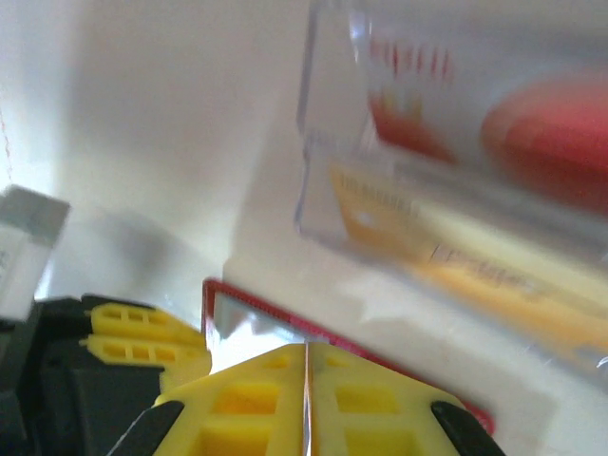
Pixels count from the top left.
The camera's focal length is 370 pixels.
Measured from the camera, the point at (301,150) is 17 centimeters away.
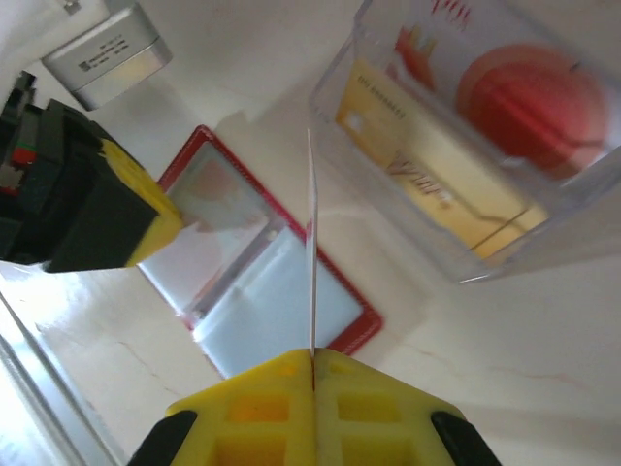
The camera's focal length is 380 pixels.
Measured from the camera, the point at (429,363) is 19 centimeters away.
